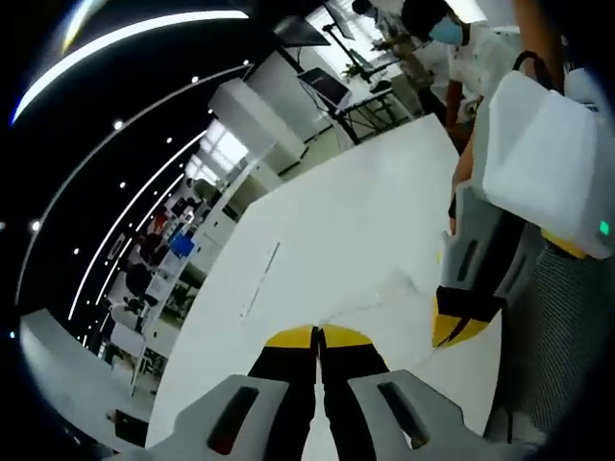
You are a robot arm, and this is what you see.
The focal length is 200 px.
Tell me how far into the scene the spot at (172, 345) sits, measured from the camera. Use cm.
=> Roughly 159.7 centimeters from the viewpoint.
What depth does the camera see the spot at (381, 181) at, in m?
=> Roughly 0.519 meters.
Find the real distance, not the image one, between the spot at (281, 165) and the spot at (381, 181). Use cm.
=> Around 461.1 centimeters, point to point.
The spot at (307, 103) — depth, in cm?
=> The camera is 441.4 centimeters from the spot at (307, 103).
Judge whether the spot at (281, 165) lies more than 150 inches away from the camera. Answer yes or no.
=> Yes
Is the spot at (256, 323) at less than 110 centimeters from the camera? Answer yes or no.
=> Yes
